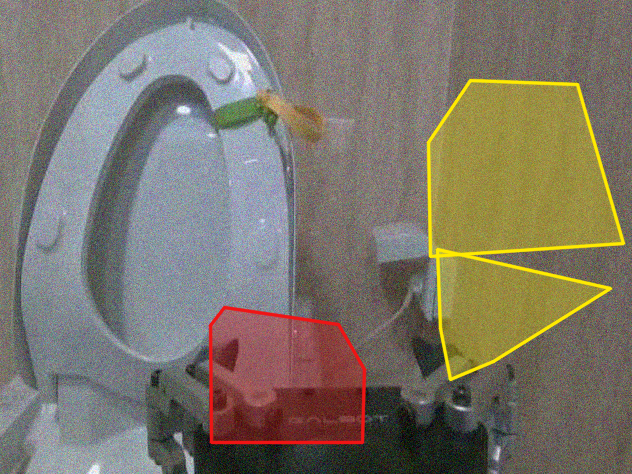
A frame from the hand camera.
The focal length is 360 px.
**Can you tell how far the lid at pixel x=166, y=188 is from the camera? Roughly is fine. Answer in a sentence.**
The depth is 0.55 m.

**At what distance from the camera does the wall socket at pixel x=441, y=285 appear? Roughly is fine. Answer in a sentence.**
It's about 0.69 m away.

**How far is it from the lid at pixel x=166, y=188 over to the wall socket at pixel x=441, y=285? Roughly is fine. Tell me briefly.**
roughly 0.50 m

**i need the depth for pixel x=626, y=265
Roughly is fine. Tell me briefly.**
Somewhere near 0.32 m.

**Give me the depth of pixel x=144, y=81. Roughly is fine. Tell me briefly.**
0.52 m, roughly.

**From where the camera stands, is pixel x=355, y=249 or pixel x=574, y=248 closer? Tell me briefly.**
Looks like pixel x=574, y=248.

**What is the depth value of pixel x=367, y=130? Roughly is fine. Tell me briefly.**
Depth: 0.81 m.

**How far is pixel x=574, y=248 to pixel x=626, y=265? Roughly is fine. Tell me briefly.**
Roughly 0.07 m in a straight line.

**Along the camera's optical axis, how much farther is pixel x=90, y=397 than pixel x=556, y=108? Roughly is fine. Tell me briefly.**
0.10 m.

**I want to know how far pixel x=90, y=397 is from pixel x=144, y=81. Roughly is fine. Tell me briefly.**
approx 0.36 m

